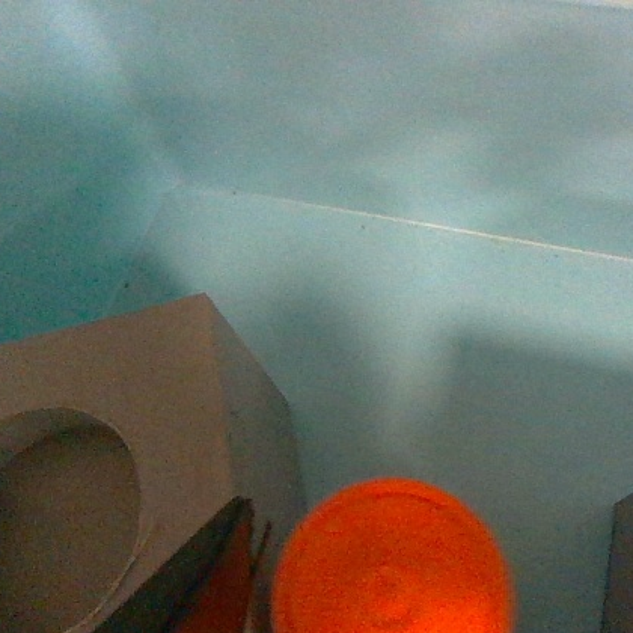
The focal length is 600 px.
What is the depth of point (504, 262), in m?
0.242
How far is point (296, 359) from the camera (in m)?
0.233
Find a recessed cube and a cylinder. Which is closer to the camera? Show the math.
Recessed cube: pixel (58, 483), depth ≈ 13.7 cm
Cylinder: pixel (391, 593), depth ≈ 11.0 cm
Comparison: 11.0 < 13.7
Closer to the camera: cylinder
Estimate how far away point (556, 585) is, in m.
0.194
